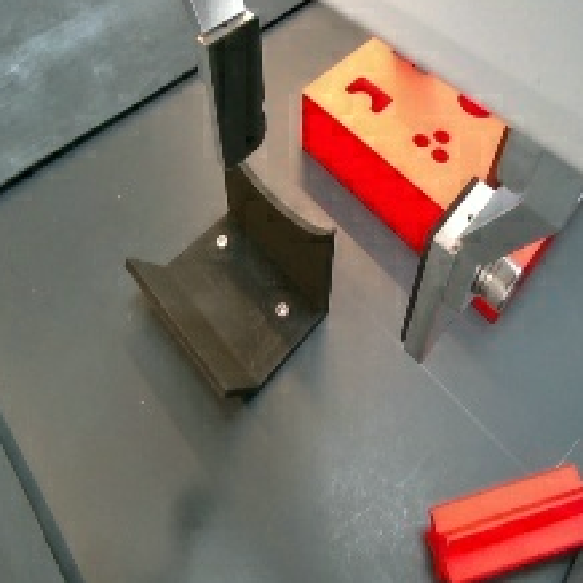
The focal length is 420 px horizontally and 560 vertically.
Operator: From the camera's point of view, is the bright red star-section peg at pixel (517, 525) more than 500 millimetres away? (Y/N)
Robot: N
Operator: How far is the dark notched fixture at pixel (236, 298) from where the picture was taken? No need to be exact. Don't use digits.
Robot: three hundred forty-two millimetres
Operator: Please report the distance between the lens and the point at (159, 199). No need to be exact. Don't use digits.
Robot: four hundred three millimetres
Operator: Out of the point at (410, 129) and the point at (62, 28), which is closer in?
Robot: the point at (410, 129)
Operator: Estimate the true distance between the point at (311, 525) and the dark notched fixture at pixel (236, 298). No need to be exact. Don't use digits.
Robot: one hundred forty-five millimetres
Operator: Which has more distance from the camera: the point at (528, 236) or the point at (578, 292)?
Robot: the point at (578, 292)
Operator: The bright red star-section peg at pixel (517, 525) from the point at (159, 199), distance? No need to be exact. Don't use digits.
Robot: three hundred fifty-one millimetres
